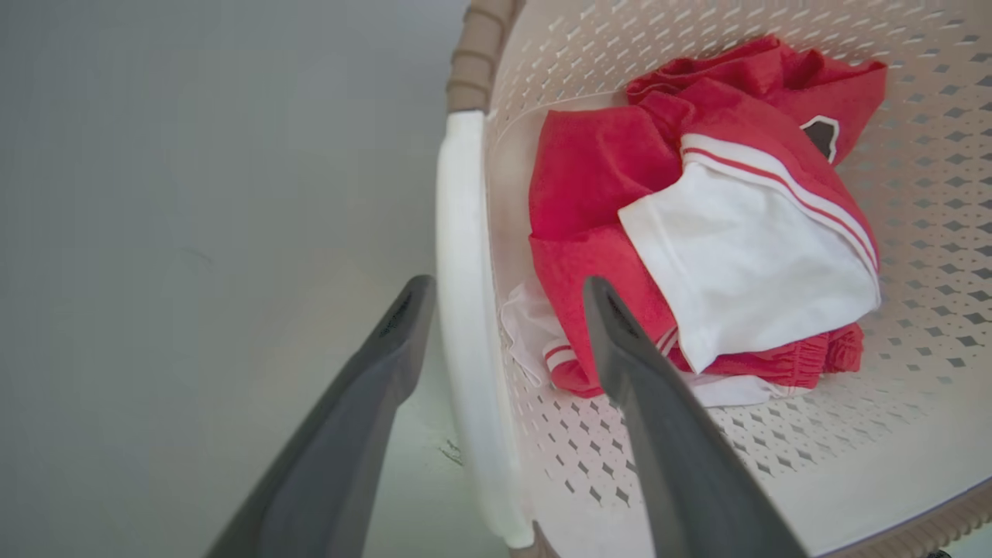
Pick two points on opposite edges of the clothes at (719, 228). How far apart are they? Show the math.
Actual size ≈ 14.9 cm
Opposite edges: (684, 60), (745, 352)
Size in pixels = √((745 − 684)² + (352 − 60)²) = 298 px
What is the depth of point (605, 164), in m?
0.162
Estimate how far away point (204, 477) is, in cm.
22.2
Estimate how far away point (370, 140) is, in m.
0.210
